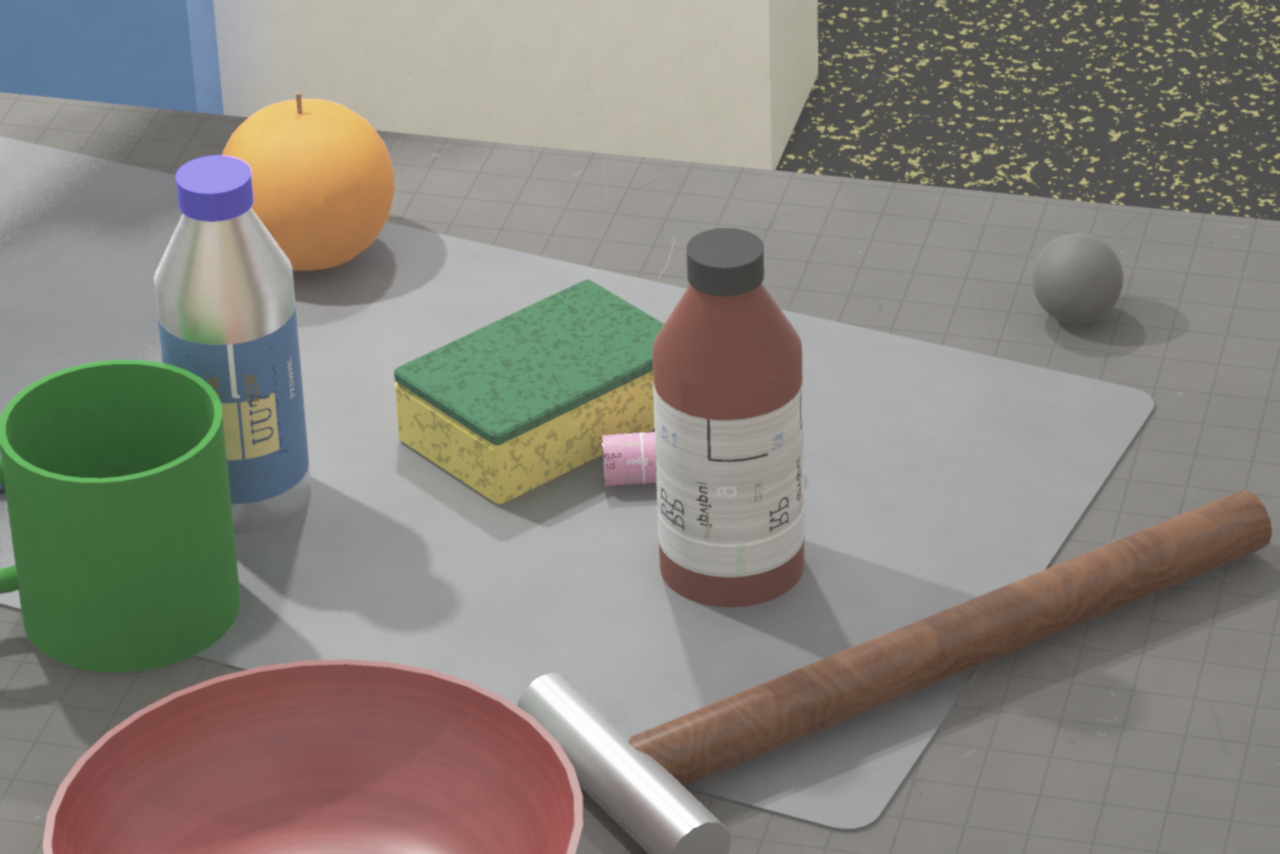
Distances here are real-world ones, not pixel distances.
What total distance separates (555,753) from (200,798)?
0.139 meters

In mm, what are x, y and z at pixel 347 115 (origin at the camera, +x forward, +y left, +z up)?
(1953, 131, 139)

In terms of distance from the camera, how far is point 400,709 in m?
1.640

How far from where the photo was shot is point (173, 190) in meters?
2.039

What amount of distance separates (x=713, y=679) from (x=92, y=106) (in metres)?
0.559

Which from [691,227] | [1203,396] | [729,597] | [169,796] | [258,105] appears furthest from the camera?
[258,105]

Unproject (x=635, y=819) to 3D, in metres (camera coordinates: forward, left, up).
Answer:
(1.608, 0.002, -0.144)

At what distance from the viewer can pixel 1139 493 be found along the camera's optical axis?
181.0 centimetres

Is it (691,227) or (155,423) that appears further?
(691,227)

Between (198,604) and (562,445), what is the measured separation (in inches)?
7.21

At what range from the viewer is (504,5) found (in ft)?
11.247

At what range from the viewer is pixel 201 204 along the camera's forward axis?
1731 mm

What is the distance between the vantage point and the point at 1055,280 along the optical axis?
189.8 cm

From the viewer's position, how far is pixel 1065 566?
1722mm

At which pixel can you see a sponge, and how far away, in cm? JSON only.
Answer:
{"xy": [531, 391], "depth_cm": 181.9}

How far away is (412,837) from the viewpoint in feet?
5.330

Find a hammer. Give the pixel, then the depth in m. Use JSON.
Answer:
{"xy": [867, 675], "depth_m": 1.672}

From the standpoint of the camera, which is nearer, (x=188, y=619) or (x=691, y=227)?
(x=188, y=619)

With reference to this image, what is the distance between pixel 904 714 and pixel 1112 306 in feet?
0.968
